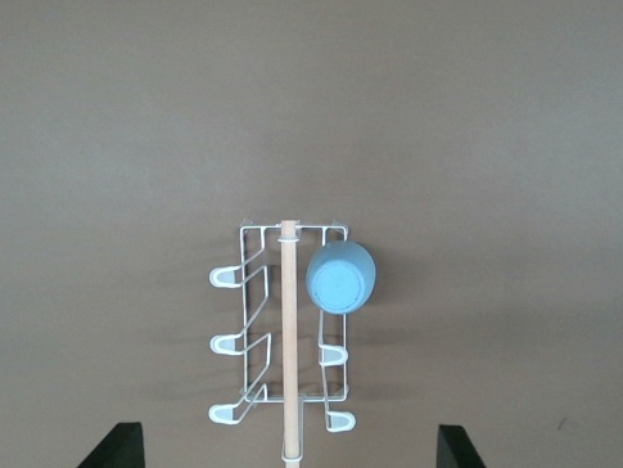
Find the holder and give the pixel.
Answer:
[243,338]

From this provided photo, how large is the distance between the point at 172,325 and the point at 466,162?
428 millimetres

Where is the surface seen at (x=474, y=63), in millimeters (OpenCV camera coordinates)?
(201, -208, 619)

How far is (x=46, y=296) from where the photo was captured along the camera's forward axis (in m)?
0.64

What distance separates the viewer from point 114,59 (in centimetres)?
62.0

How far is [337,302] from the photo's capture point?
0.48m

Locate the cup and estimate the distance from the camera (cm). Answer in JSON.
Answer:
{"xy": [342, 277], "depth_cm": 47.5}

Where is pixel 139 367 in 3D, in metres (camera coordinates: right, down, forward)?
(-0.225, 0.174, 0.644)

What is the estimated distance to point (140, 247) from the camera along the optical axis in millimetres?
634

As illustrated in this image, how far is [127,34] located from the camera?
61.9cm

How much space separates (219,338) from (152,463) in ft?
0.96

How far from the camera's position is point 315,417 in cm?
64.8

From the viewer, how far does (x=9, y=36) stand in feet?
2.03

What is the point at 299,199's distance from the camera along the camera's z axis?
0.63 meters

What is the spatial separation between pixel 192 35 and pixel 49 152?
0.746ft

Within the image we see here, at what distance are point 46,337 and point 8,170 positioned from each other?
21.6 centimetres
